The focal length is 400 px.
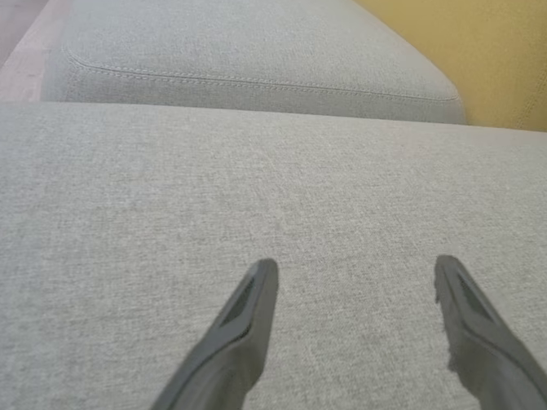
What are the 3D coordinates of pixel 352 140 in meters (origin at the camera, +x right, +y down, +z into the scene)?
(0.060, -0.049, 0.303)

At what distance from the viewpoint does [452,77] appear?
0.67 meters

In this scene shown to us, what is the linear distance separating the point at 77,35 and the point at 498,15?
57.4 cm

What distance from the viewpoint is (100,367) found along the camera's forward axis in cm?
14.0

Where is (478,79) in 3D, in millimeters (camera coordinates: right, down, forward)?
(333, -209, 617)

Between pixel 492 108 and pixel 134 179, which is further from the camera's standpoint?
pixel 492 108

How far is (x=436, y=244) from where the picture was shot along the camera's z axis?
203 mm

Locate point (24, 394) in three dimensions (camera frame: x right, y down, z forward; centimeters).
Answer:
(-7.6, 5.8, 13.2)

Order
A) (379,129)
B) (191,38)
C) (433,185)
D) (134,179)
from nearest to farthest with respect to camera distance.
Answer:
(134,179) < (433,185) < (379,129) < (191,38)

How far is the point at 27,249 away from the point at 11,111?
14.5cm

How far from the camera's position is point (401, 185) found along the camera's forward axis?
25.0 centimetres

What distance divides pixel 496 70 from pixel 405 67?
0.15 m

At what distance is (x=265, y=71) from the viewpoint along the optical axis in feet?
1.65

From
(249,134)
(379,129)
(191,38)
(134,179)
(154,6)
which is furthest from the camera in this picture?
(154,6)

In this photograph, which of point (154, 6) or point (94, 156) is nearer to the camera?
point (94, 156)

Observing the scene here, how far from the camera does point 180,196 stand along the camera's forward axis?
219 millimetres

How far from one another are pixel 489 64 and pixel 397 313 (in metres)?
0.58

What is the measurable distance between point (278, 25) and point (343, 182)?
0.41 metres

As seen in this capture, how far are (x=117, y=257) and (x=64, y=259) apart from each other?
0.02m

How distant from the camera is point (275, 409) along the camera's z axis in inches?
5.14

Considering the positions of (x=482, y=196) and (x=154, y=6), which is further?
(x=154, y=6)

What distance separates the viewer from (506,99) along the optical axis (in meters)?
0.57

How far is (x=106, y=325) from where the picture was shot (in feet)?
0.50
